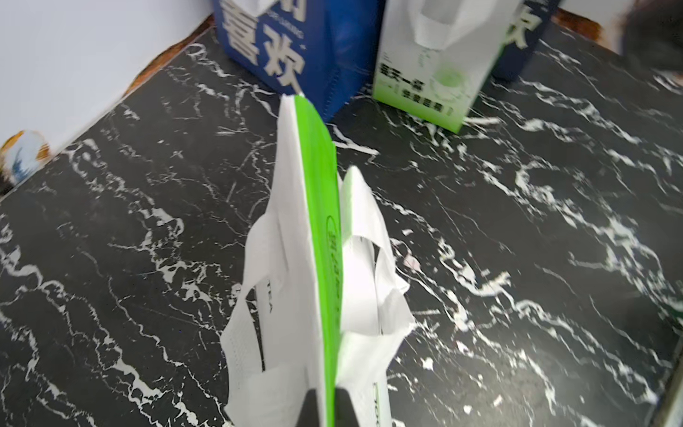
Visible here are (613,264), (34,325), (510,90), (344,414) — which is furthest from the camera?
(510,90)

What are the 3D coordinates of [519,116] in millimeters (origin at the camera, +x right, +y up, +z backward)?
(238, 120, -440)

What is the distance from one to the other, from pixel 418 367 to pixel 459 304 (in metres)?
0.078

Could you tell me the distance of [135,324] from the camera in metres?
0.328

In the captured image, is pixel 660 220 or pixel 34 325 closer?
pixel 34 325

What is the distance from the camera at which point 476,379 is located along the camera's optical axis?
12.57 inches

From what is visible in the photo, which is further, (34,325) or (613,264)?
(613,264)

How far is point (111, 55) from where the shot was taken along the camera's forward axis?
42.5cm

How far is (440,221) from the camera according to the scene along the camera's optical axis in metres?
0.380

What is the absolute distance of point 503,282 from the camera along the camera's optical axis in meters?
0.357

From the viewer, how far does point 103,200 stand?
382 mm

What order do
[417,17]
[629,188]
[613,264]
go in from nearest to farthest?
[417,17], [613,264], [629,188]

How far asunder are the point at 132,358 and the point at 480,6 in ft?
1.469

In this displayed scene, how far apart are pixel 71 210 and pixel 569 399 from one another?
23.10 inches

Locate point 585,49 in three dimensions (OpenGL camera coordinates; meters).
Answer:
(0.354, 0.221, -0.486)

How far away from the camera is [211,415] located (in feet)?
0.977

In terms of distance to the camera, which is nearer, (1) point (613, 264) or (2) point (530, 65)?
(1) point (613, 264)

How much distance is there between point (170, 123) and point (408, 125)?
0.318 m

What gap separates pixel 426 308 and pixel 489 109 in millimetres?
272

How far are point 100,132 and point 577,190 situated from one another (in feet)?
2.026

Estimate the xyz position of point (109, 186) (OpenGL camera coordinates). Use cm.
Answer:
(-29.2, 3.1, -38.9)

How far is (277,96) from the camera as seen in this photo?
44.2 centimetres

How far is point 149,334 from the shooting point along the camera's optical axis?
1.063ft
